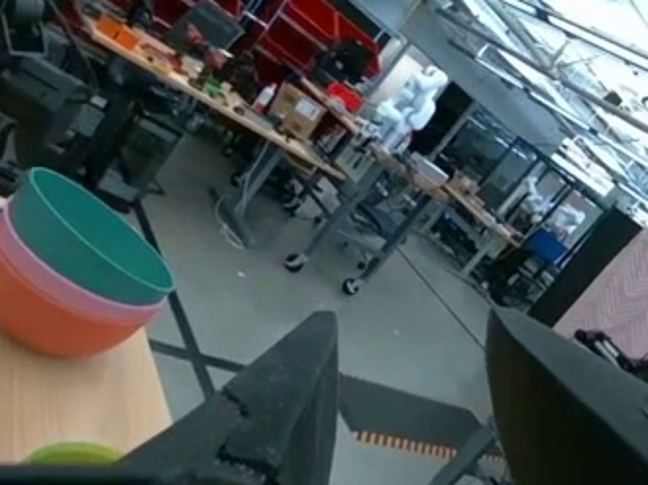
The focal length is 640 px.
Input: Splitting the image down the middle, would the right piece hold less or more of the pink bowl at (73, 297) than the left piece?
Output: less
Input: A person stands in front of the camera, facing it. Which of their hands, right or left, is nearer to the red bowl at (46, 326)?
Output: right
Input: Turn this picture through a full turn: is the pink bowl at (73, 297) then on the right or left of it?
Output: left
